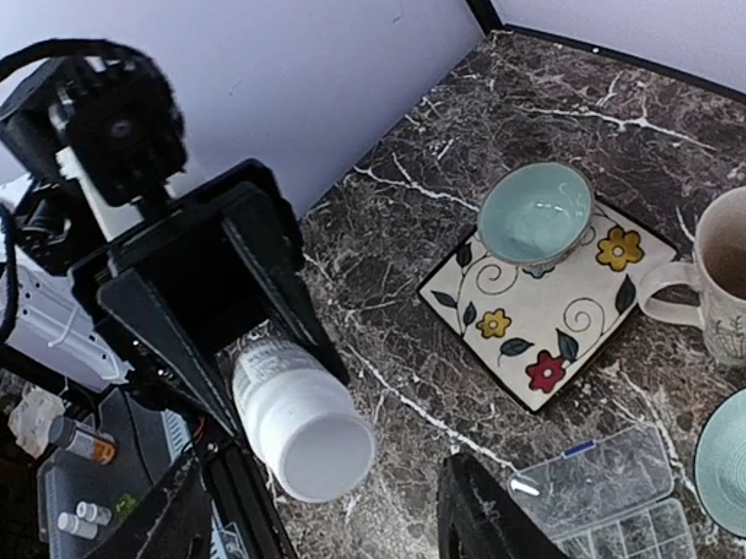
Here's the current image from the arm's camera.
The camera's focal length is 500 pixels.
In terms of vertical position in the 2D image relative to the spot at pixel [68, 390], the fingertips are further down.
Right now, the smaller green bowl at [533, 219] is 441 millimetres from the gripper tips.
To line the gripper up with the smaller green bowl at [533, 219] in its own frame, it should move 213 millimetres right and 110 millimetres down.
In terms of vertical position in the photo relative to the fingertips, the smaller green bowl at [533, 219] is further up.
